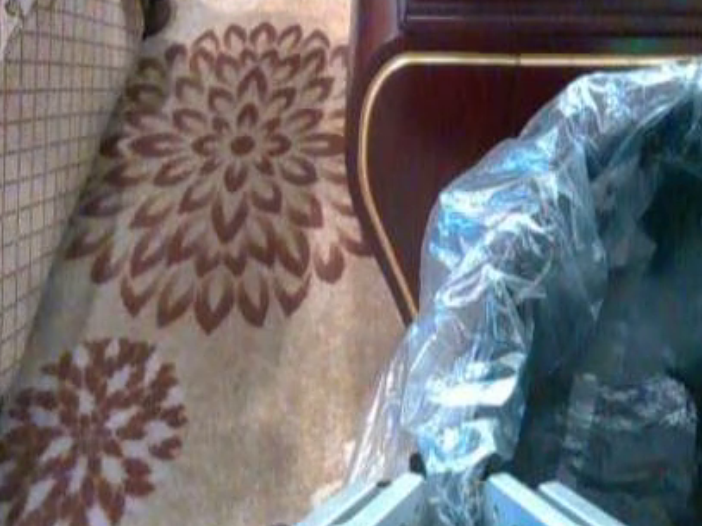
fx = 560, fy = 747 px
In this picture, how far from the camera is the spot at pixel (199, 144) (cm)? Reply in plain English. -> 99.3 centimetres or so.
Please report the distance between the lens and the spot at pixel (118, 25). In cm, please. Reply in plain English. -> Maybe 97.1 centimetres.
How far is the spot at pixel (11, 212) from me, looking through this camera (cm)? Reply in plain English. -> Looks like 70.3 centimetres.
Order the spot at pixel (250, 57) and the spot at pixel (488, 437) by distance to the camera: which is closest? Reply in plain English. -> The spot at pixel (488, 437) is nearer the lens.
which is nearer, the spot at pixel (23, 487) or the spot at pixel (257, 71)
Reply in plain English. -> The spot at pixel (23, 487) is nearer the lens.
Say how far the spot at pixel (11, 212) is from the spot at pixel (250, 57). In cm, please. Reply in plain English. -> Close to 53.0 centimetres.
